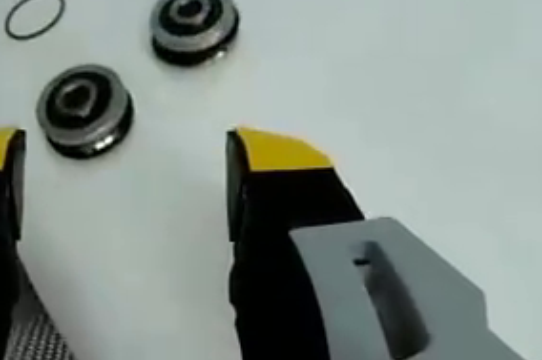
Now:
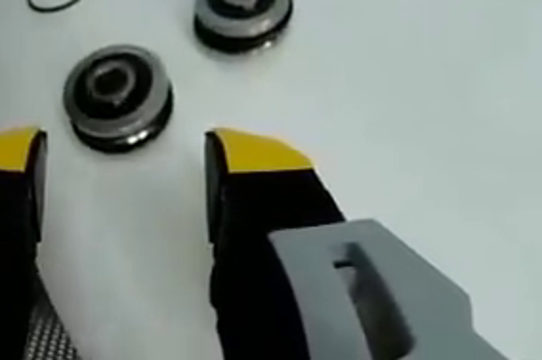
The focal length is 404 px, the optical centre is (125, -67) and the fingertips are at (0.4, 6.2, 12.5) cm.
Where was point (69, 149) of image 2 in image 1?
[44, 156]
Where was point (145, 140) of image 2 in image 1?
[111, 145]
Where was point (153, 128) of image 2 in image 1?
[117, 135]
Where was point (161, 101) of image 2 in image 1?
[120, 112]
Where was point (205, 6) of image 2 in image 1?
[159, 26]
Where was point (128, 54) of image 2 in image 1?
[91, 72]
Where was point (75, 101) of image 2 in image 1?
[47, 116]
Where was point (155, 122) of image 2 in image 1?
[117, 130]
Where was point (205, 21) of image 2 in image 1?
[160, 40]
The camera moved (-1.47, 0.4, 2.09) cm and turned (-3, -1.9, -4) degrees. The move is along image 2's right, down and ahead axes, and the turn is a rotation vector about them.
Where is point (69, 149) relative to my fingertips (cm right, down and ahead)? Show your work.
Match in image 1: (44, 156)
Lens distortion: too large to triangulate
Depth by eye: about 14.6 cm
Right of the camera: about -2.3 cm
Down from the camera: about 8.8 cm
From the fingertips = (right, down, depth) - fingertips = (-2.3, 8.8, 14.6) - (0.4, 6.2, 12.5) = (-2.7, 2.6, 2.1) cm
Between the fingers? no
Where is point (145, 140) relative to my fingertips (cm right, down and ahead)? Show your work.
Match in image 1: (111, 145)
Lens distortion: too large to triangulate
Depth by eye: about 13.5 cm
Right of the camera: about 0.8 cm
Down from the camera: about 7.6 cm
From the fingertips = (right, down, depth) - fingertips = (0.8, 7.6, 13.5) - (0.4, 6.2, 12.5) = (0.4, 1.4, 1.0) cm
Between the fingers? maybe
